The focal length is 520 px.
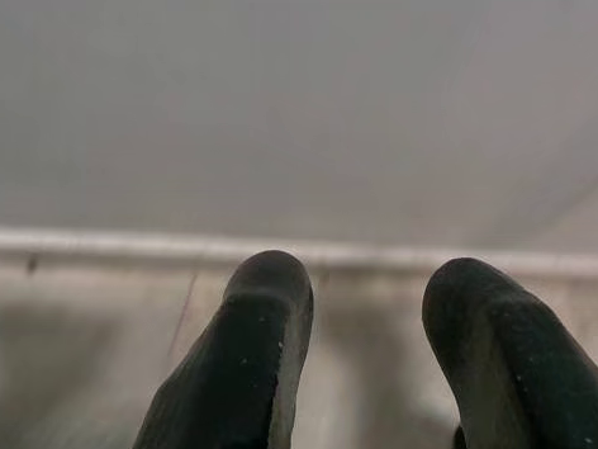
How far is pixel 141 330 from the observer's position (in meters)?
0.615

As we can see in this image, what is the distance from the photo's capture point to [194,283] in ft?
2.052

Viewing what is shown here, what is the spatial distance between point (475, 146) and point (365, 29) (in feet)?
0.541

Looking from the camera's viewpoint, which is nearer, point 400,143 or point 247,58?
point 247,58

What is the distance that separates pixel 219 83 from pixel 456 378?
0.242 m

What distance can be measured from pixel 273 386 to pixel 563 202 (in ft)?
1.655

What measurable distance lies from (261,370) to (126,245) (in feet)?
1.714

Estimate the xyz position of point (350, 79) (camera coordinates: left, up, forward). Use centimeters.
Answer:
(-3.0, 8.3, 29.8)

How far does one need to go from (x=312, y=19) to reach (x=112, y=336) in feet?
1.588

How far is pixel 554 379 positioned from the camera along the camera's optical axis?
0.060m

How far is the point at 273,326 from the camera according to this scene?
0.071 metres

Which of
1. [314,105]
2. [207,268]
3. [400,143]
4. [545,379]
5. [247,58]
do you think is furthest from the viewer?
[207,268]

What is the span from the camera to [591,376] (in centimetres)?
6.1

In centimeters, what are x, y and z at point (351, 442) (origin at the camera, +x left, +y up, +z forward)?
(-6.1, -25.3, 59.3)

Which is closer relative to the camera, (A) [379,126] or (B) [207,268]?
(A) [379,126]

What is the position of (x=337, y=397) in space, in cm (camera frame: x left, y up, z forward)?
(-4.6, -20.6, 61.2)

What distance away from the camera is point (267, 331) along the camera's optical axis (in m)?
0.069

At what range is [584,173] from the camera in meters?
0.434

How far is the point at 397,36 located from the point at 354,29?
0.024 m

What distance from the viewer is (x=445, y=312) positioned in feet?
0.305

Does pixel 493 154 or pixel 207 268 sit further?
pixel 207 268

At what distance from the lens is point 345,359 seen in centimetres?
62.3

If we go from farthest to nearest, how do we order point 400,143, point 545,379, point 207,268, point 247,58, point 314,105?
point 207,268
point 400,143
point 314,105
point 247,58
point 545,379
